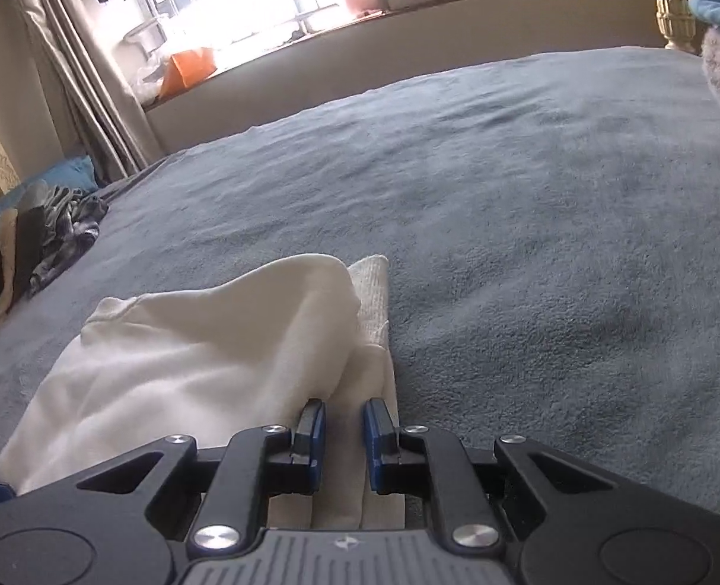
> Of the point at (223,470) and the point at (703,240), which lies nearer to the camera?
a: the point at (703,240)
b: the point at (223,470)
b
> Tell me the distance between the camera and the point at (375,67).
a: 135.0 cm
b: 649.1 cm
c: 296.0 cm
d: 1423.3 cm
a
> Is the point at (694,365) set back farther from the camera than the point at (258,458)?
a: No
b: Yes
b
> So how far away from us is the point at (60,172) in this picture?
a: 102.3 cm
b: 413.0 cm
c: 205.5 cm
a
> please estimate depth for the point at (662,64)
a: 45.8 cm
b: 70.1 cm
a
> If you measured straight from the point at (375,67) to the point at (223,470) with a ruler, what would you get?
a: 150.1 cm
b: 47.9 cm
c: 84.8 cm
a
